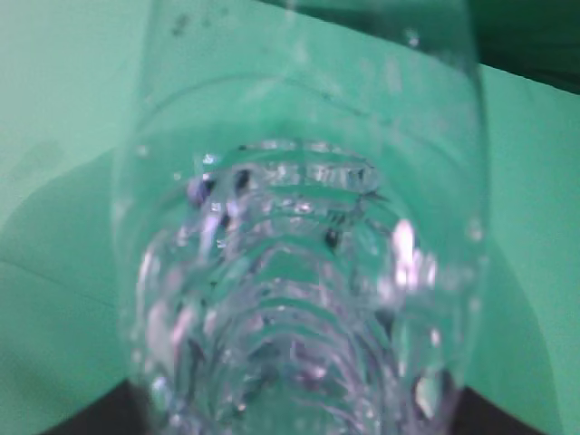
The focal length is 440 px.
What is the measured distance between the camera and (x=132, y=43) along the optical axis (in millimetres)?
414

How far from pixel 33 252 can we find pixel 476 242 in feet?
0.993

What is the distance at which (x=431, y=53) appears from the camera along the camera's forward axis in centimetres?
43.4

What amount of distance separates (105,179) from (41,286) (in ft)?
0.284

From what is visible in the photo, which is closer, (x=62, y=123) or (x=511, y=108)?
(x=62, y=123)

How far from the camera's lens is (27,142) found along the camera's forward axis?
13.25 inches

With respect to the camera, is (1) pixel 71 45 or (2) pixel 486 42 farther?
(2) pixel 486 42

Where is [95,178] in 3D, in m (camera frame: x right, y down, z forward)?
(-0.142, -0.017, 0.325)

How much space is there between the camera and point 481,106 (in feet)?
1.336

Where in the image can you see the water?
[290, 300]

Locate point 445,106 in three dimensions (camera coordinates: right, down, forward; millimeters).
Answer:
(138, -86, 401)

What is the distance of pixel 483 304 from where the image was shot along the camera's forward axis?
0.296m

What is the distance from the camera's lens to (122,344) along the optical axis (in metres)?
0.261

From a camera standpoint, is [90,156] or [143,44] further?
[143,44]

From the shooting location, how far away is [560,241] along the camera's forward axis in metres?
0.329

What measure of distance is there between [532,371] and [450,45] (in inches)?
11.97

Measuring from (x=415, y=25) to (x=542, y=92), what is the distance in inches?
5.36

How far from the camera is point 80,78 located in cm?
38.1
